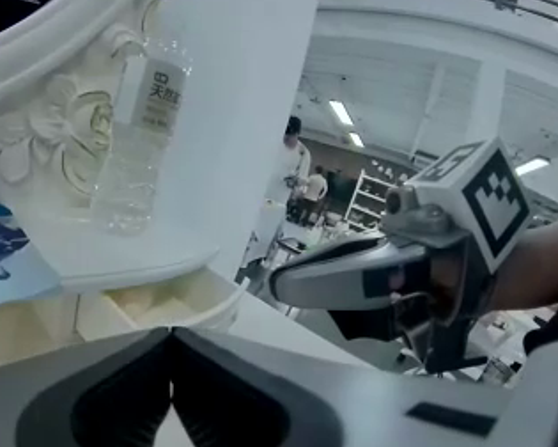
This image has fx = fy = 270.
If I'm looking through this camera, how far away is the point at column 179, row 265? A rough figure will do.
It's roughly 23 cm from the lens.
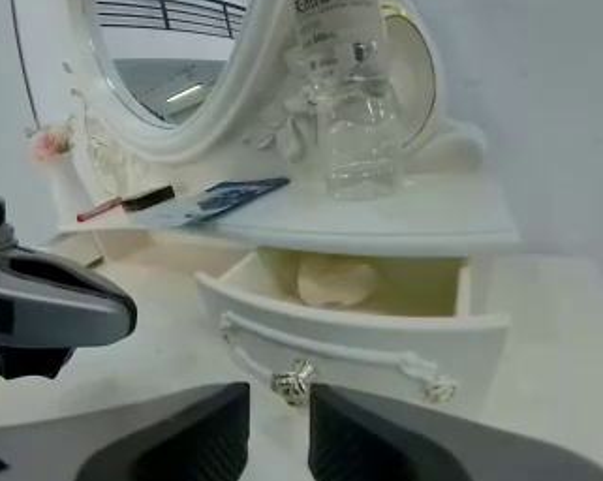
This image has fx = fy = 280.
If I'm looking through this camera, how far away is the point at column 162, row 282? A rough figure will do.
It's roughly 36 cm from the lens.
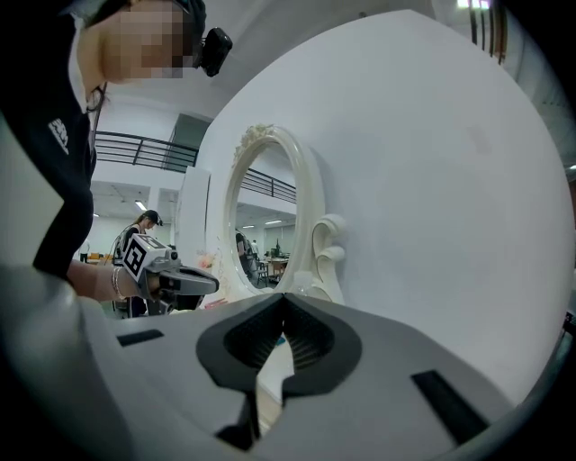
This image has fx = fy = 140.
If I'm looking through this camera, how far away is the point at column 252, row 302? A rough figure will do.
It's roughly 9 cm from the lens.
